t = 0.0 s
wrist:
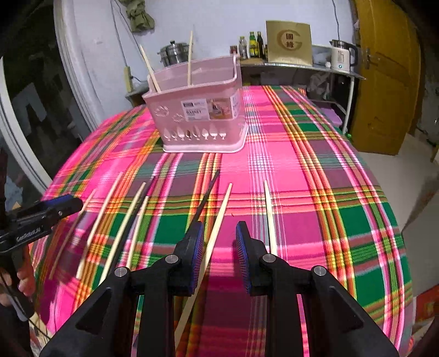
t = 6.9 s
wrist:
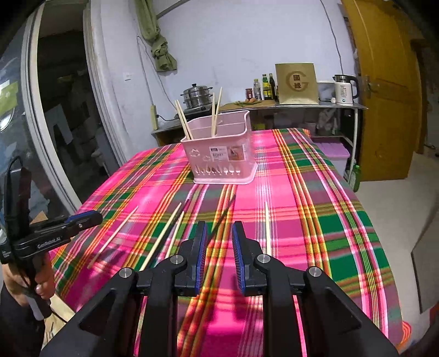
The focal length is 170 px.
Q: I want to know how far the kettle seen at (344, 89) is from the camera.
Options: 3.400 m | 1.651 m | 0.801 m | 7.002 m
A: 0.801 m
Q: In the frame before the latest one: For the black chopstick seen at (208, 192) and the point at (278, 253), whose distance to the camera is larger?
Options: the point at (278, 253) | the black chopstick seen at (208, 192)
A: the black chopstick seen at (208, 192)
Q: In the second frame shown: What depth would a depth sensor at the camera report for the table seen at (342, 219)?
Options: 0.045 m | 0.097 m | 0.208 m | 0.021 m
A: 0.208 m
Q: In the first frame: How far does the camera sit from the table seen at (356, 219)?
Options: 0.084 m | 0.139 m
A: 0.139 m
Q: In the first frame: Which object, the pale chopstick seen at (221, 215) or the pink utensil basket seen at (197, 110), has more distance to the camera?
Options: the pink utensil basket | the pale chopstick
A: the pink utensil basket
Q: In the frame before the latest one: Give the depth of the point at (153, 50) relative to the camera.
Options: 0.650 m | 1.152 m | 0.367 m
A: 1.152 m
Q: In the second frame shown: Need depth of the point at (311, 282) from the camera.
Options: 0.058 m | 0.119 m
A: 0.058 m
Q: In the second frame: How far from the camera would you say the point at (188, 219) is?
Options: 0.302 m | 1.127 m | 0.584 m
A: 0.302 m
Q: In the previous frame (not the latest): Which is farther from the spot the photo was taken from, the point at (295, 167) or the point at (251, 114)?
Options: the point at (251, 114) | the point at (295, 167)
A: the point at (251, 114)
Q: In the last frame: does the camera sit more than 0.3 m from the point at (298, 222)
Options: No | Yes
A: No
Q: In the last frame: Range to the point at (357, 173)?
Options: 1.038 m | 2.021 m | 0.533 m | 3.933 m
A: 1.038 m
